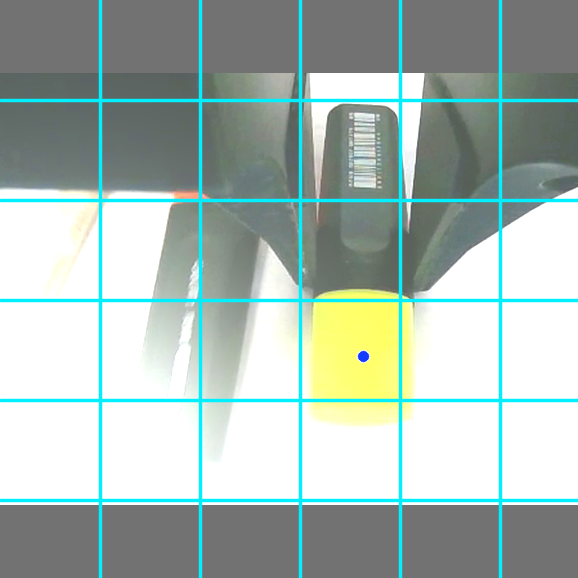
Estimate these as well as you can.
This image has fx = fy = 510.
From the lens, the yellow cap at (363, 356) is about 118 millimeters away.
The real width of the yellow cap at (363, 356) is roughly 25 millimeters.
